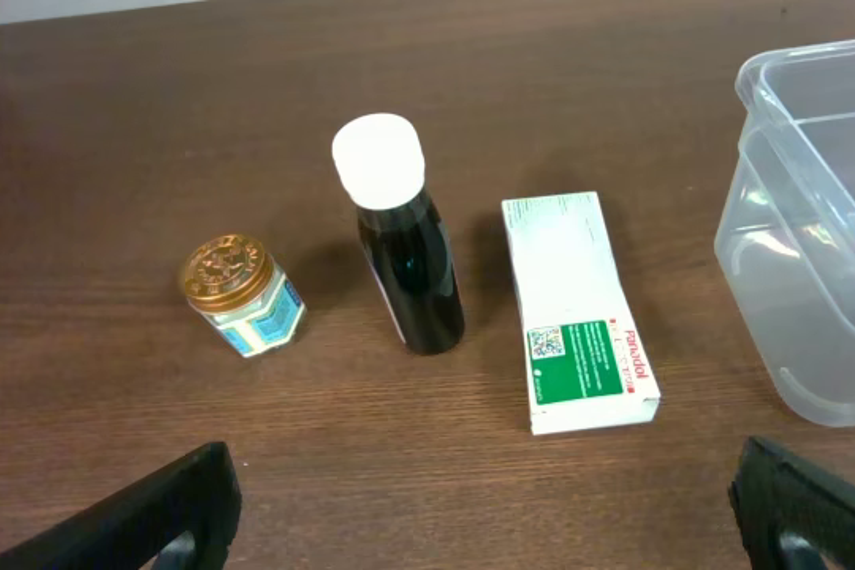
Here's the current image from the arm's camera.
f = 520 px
Prompt: Which of these two is farther away from the gripper's fingertips: the small jar or the white cap near (x=374, y=148)?
(A) the small jar
(B) the white cap
Response: (A) the small jar

Prompt: Which direction in the image, down or up, should the white-and-green carton near (x=592, y=385) be moved toward the small jar?
(A) up
(B) down
Response: (A) up

Prompt: Given that the white cap near (x=374, y=148) won't move, must the white-and-green carton near (x=592, y=385) go left or right to reach it?
(A) left
(B) right
Response: (A) left

Prompt: In the direction the gripper is pointing, would moving 6.1 centimeters take the fingertips beyond the white-and-green carton near (x=592, y=385)?
(A) No
(B) Yes
Response: (A) No

